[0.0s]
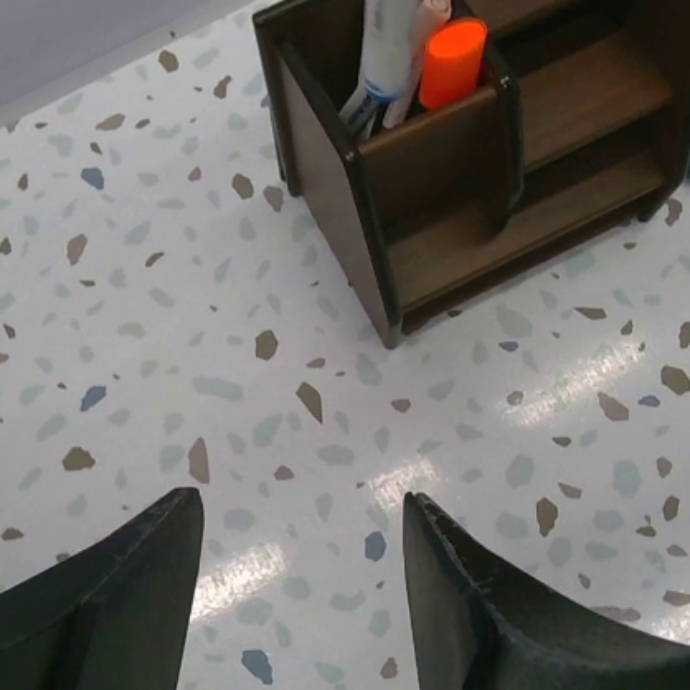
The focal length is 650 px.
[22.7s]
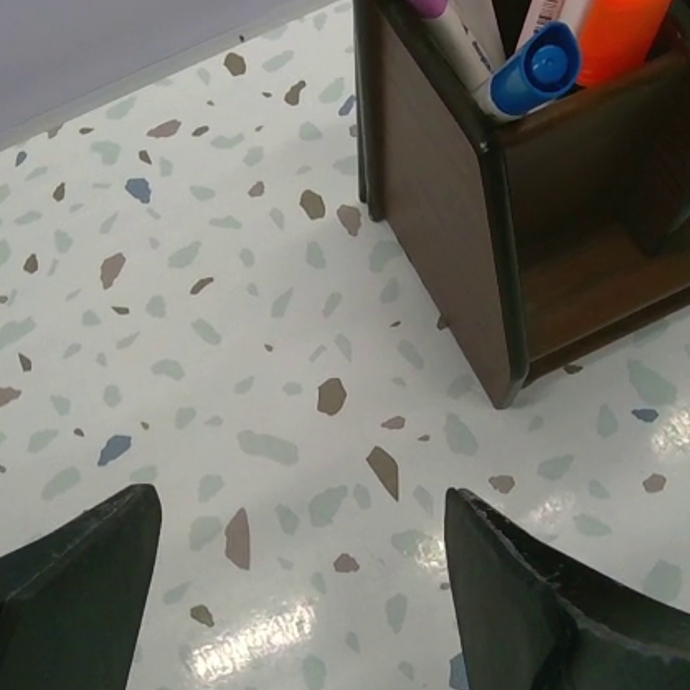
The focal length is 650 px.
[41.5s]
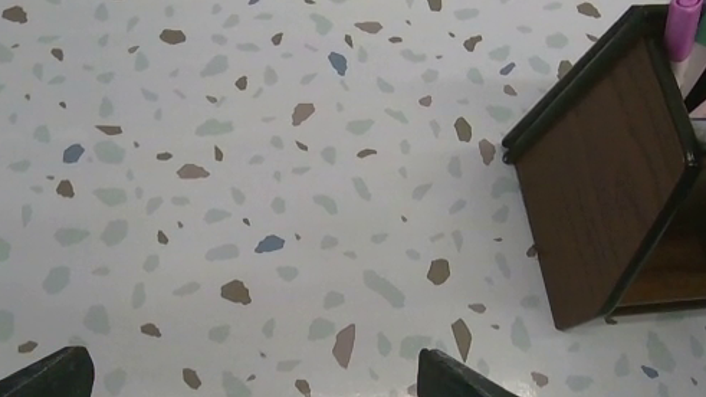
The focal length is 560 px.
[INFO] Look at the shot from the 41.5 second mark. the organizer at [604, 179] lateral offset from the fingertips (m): 0.183 right
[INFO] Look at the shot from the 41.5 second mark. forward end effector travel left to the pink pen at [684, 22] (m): 0.166
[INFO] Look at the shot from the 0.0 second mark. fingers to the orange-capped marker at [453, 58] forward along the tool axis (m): 0.197
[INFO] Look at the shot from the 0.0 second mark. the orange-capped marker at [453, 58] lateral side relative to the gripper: right
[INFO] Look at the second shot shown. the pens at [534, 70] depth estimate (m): 0.164
